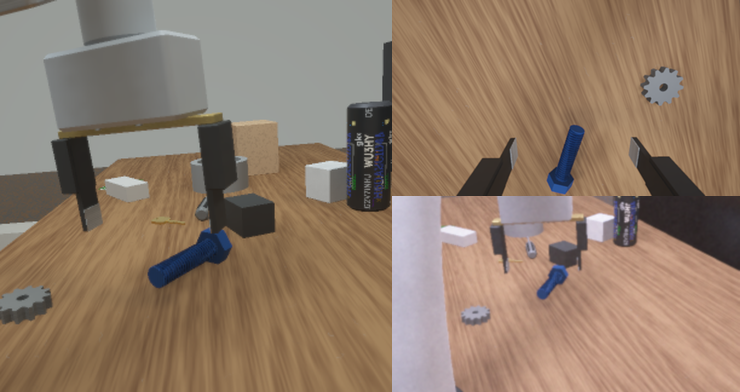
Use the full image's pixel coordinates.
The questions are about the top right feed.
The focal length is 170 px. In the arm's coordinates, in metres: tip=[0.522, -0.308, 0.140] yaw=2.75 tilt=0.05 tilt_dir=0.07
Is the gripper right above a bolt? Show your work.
Bolt: pixel (566, 161)
Spot straight below the gripper: (573, 118)
Offset right in the picture ≈ -0.008 m
Offset up in the picture ≈ -0.050 m
Picture right, in the arm's axes = (cos(yaw), sin(yaw)) = (cos(2.75), sin(2.75)) = (-0.924, 0.382)
Picture up, in the arm's axes = (-sin(yaw), cos(yaw)) = (-0.382, -0.924)
Move = offset right · picture right + offset up · picture up = -0.008 · (-0.924, 0.382) + (-0.050) · (-0.382, -0.924) = (0.026, 0.043) m
New position = tip + move = (0.522, -0.308) + (0.026, 0.043) = (0.548, -0.265) m
Distance to move = √(0.026² + 0.043²) = 0.050 m
Lined up (within 0.02 m)? 0.050 ≥ 0.02, so no
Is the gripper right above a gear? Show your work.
Gear: pixel (666, 88)
Spot straight below the gripper: (573, 118)
Offset right in the picture ≈ 0.106 m
Offset up in the picture ≈ 0.045 m
Picture right, in the arm's axes = (cos(yaw), sin(yaw)) = (cos(2.75), sin(2.75)) = (-0.924, 0.382)
Picture up, in the arm's axes = (-sin(yaw), cos(yaw)) = (-0.382, -0.924)
Move = offset right · picture right + offset up · picture up = 0.106 · (-0.924, 0.382) + 0.045 · (-0.382, -0.924) = (-0.115, -0.001) m
New position = tip + move = (0.522, -0.308) + (-0.115, -0.001) = (0.407, -0.309) m
Distance to move = √((-0.115)² + (-0.001)²) = 0.115 m
Lined up (within 0.02 m)? 0.115 ≥ 0.02, so no
